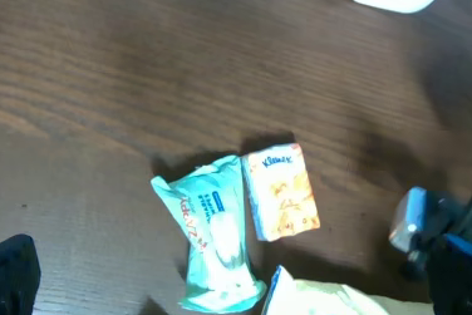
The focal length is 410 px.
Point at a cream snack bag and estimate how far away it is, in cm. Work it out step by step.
Position in the image: (278, 178)
Opposite edges: (269, 148), (290, 235)
Apparent size = sqrt((290 - 269)**2 + (235 - 148)**2) = 89 px
Real size ~ 7.3 cm
Depth = focal length * real size / apparent size = 410 * 7.3 / 89 = 33.6 cm
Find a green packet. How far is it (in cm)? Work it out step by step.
Position in the image: (202, 197)
Opposite edges: (195, 171), (229, 312)
Apparent size = sqrt((229 - 195)**2 + (312 - 171)**2) = 145 px
Real size ~ 10.8 cm
Depth = focal length * real size / apparent size = 410 * 10.8 / 145 = 30.5 cm
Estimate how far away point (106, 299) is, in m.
0.32
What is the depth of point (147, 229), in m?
0.33
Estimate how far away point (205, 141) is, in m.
0.36
